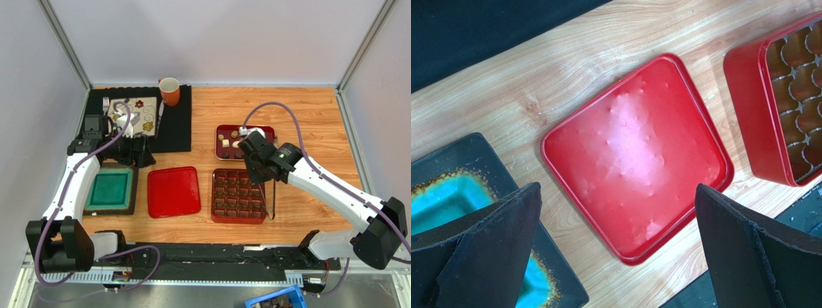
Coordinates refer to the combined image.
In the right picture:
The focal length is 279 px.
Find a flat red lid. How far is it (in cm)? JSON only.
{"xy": [637, 154], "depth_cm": 31.4}
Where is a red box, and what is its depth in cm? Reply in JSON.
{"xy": [820, 90], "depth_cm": 34.8}
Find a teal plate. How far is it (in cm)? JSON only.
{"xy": [438, 206], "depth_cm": 23.8}
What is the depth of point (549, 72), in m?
0.27
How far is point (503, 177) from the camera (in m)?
0.24
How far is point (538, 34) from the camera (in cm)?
25.3
